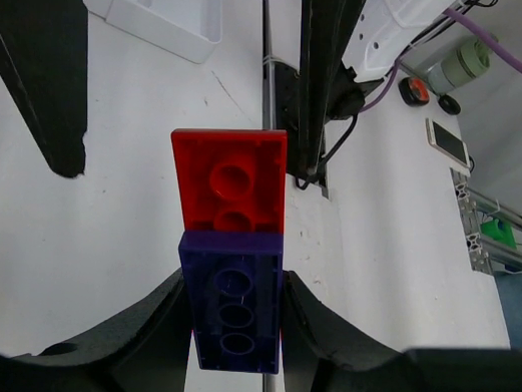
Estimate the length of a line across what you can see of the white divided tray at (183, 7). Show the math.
True size ~ 14.3 cm
Edges: (110, 25), (220, 25)
Size in the image = 220 - 110 = 110 px
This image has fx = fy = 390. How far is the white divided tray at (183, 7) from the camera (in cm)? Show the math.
Distance from the camera = focal length * true size / size in the image = 390 * 14.3 / 110 = 50.7 cm
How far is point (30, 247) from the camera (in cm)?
33.4
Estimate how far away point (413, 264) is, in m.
0.674
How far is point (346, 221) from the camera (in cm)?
60.7
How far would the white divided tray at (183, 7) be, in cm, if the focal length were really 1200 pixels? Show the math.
Distance from the camera = focal length * true size / size in the image = 1200 * 14.3 / 110 = 156.0 cm
